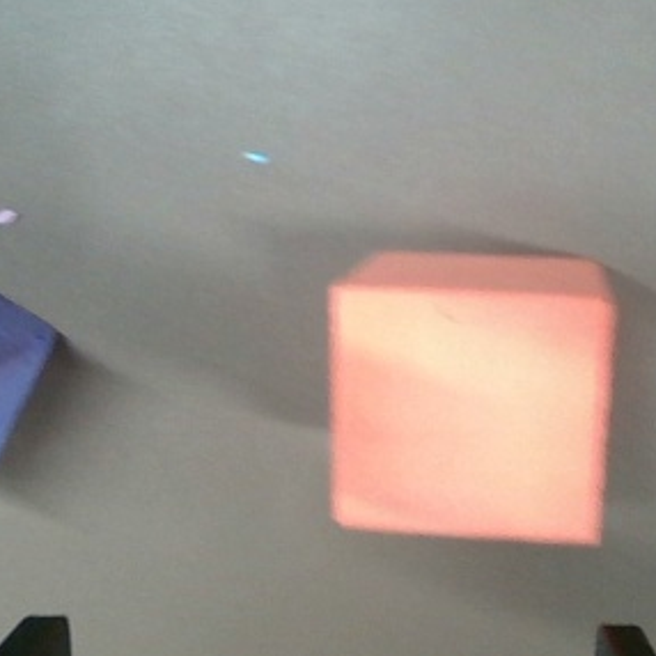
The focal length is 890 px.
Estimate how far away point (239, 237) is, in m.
0.264
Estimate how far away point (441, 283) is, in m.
0.212
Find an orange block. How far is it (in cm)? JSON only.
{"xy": [471, 358], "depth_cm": 20.2}
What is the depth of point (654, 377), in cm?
25.7
